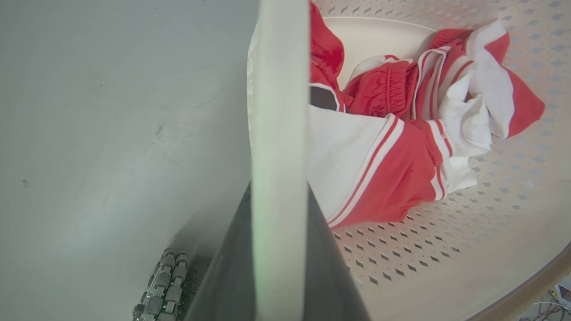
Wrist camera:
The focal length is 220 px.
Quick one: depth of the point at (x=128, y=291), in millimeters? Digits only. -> 395
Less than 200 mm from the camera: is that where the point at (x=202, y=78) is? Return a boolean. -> false
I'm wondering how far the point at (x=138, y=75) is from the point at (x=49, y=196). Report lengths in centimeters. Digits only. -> 27.4
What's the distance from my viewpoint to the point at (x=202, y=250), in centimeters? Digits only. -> 45.8
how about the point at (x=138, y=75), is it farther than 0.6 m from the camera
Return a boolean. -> false
